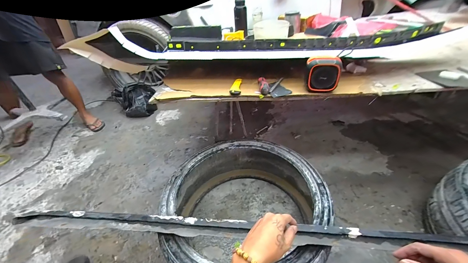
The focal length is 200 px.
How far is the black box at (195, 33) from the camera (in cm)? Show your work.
Edges: (169, 33), (221, 33)
Physical size ~ 33.6 cm
Size in the image = 221 - 169 = 52 px
Distance = focal length * physical size / size in the image = 200 * 33.6 / 52 = 129.2 cm
